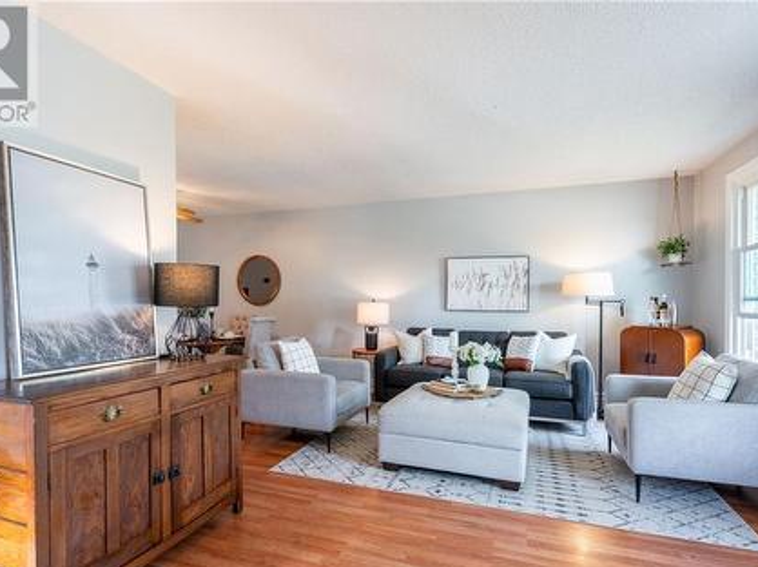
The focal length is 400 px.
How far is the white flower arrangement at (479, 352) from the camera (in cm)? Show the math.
Edges: (457, 353), (501, 353)
Physical size: about 35.3 cm
Size in pixels = 501 - 457 = 44 px
Depth = focal length * physical size / size in pixels = 400 * 35.3 / 44 = 320.9 cm
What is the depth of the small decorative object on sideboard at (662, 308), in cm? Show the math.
Edges: (662, 294), (662, 327)
Physical size: about 34.0 cm
Size in pixels = 327 - 294 = 33 px
Depth = focal length * physical size / size in pixels = 400 * 34.0 / 33 = 412.1 cm
